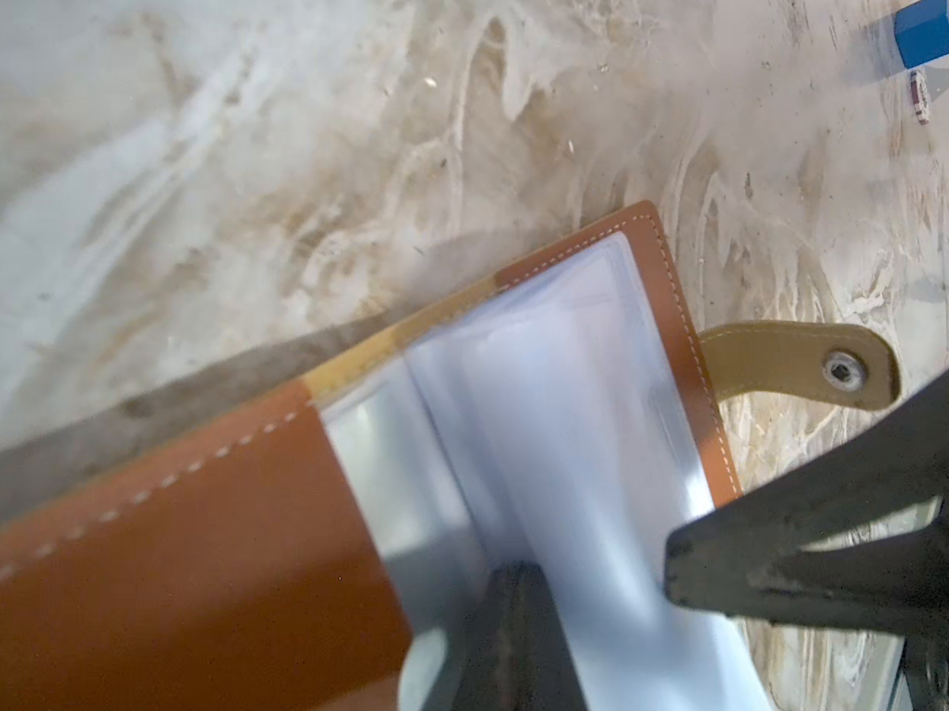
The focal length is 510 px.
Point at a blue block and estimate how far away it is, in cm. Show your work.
Pixel: (928, 20)
Edges: (916, 3), (938, 58)
Size in pixels = sqrt((938 - 916)**2 + (58 - 3)**2) = 59 px
Actual size ~ 4.0 cm
Distance = focal length * actual size / size in pixels = 510 * 4.0 / 59 = 34.6 cm
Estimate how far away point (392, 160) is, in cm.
9.5
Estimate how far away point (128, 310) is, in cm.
6.7
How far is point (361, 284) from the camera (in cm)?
8.8
